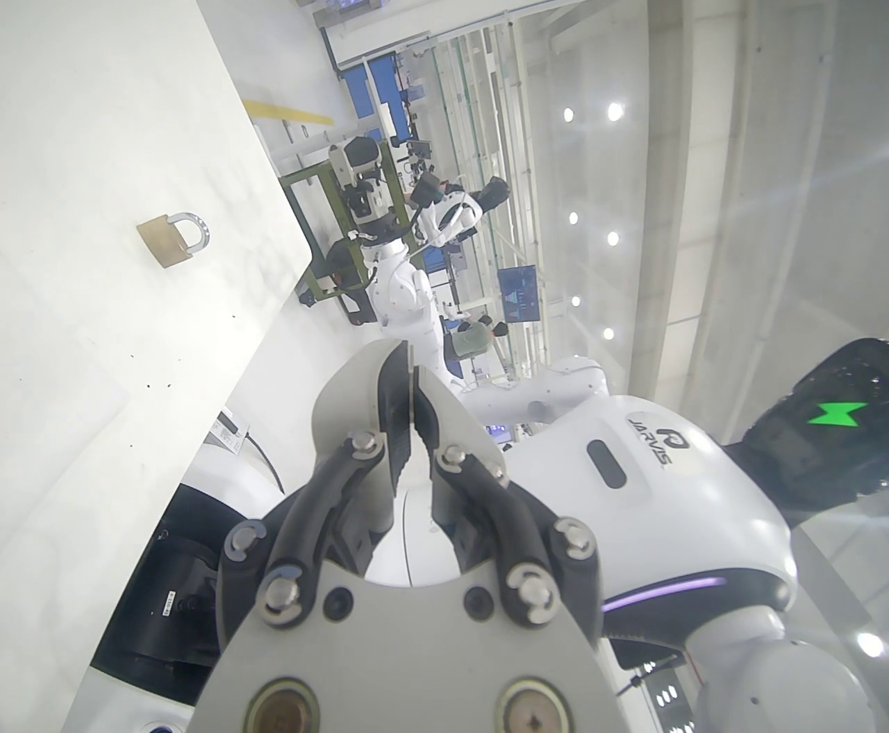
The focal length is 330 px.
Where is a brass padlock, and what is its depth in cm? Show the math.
Location: (162, 237)
Edges: (167, 216), (185, 259)
Size in the image = sqrt((185 - 167)^2 + (259 - 216)^2) = 47 px
Actual size: about 4.3 cm
Depth = focal length * actual size / size in the image = 330 * 4.3 / 47 = 30.2 cm
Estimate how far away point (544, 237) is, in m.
5.283
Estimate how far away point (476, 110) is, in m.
4.782
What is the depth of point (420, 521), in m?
0.432
